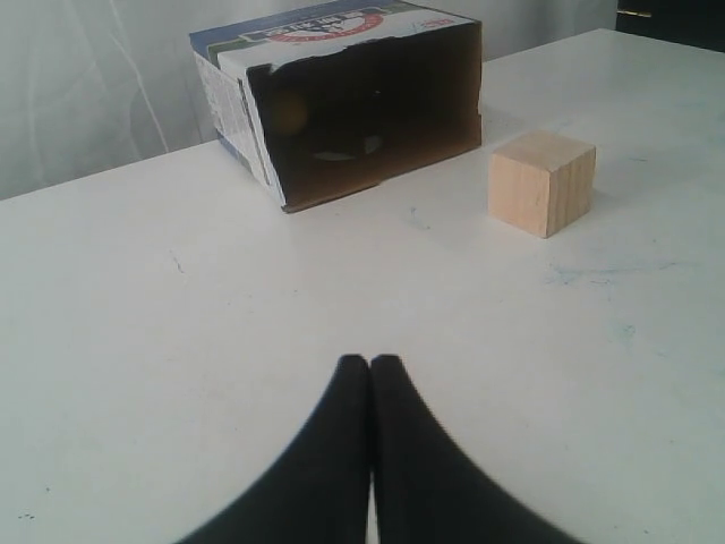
distance from camera to the surface at (537, 419):
302 mm
camera range to the surface at (308, 87):
488 mm
straight-line distance the surface at (308, 87) to the surface at (537, 419):
329 mm
distance camera to the surface at (627, 217):
461 mm
the surface at (718, 184) depth (from camera):
492 mm
